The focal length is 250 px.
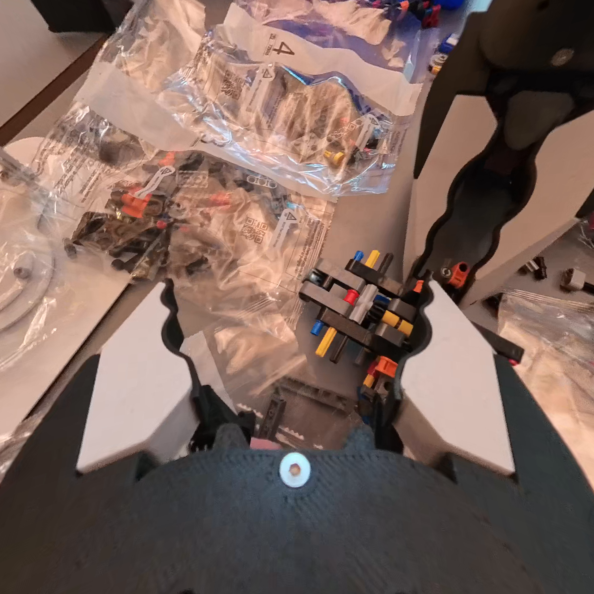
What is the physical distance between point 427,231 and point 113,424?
0.160 metres

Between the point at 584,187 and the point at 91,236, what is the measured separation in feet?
0.870

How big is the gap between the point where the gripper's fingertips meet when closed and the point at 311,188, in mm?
83

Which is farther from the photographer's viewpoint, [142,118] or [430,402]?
[142,118]

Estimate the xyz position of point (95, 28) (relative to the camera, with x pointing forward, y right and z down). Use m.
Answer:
(0.255, -0.206, -0.275)

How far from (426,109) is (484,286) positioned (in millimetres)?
99

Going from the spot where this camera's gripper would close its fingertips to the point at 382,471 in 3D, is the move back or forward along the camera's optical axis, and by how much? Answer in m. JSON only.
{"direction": "back", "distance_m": 0.103}

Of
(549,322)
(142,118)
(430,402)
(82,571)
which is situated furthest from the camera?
(142,118)

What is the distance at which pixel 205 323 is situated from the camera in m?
0.166

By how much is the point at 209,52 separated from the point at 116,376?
256mm

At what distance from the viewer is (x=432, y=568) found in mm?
38

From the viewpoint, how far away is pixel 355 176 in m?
0.199

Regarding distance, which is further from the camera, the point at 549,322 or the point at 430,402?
the point at 549,322

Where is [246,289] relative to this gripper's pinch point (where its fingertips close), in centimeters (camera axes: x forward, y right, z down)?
(1.9, -3.5, 1.0)

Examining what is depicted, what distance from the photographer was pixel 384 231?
0.189 meters

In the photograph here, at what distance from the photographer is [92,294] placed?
0.170m

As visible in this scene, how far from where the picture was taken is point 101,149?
7.38 inches

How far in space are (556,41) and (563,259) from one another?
142 millimetres

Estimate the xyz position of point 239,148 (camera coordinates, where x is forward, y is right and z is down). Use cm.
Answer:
(19.5, -4.5, -11.6)

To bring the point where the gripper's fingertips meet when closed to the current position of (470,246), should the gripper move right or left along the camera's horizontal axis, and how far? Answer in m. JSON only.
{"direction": "right", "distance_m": 0.129}

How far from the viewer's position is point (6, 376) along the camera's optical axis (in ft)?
0.504

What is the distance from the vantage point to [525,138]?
0.433ft

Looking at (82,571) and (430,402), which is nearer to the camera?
(82,571)

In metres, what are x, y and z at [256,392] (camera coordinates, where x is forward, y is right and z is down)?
(0.152, -0.025, 0.058)

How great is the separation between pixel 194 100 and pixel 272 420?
9.44 inches

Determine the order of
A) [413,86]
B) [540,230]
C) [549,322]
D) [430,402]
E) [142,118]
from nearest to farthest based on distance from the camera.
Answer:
[430,402] < [540,230] < [549,322] < [142,118] < [413,86]

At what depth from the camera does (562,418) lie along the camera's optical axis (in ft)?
0.488
